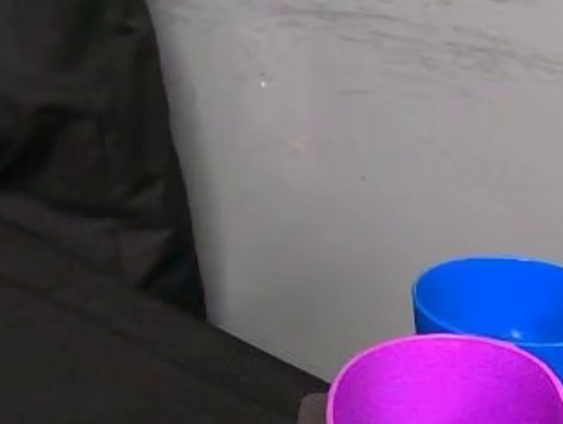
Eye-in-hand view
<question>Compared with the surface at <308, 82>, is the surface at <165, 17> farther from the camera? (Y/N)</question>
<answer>Y</answer>
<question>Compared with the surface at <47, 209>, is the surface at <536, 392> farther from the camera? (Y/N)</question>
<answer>N</answer>
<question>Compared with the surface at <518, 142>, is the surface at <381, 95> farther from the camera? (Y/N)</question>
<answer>Y</answer>
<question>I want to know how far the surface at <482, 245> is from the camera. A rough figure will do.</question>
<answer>67cm</answer>
